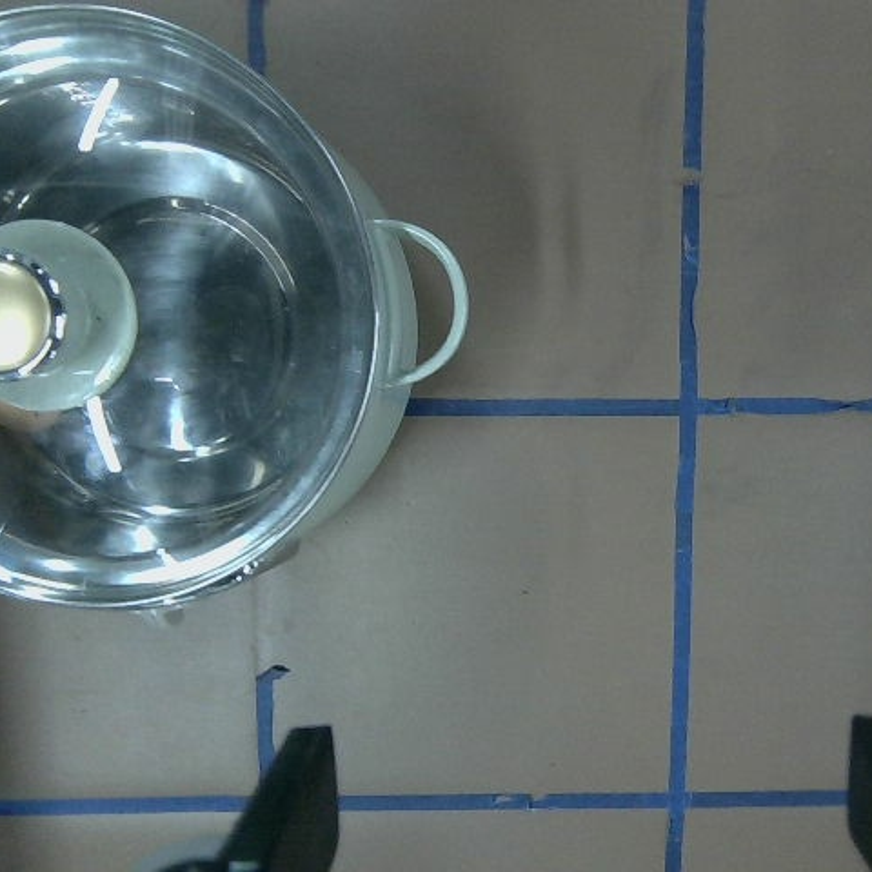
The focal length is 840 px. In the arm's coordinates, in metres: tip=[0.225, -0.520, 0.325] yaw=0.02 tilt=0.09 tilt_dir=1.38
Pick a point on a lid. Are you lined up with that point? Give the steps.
Lid: pixel (211, 364)
Going straight down, the gripper lands at: (536, 524)
Offset right in the picture: about -0.166 m
Offset up in the picture: about 0.092 m
Picture right, in the arm's axes = (cos(yaw), sin(yaw)) = (cos(0.02), sin(0.02)) = (1.000, 0.020)
Picture up, in the arm's axes = (-sin(yaw), cos(yaw)) = (-0.020, 1.000)
Move = offset right * picture right + offset up * picture up = -0.166 * (1.000, 0.020) + 0.092 * (-0.020, 1.000) = (-0.168, 0.089) m
Target = tip + move = (0.225, -0.520) + (-0.168, 0.089) = (0.057, -0.431) m
Distance to move = sqrt((-0.168)^2 + 0.089^2) = 0.190 m
Lined up (within 0.02 m)? 0.190 >= 0.02, so no
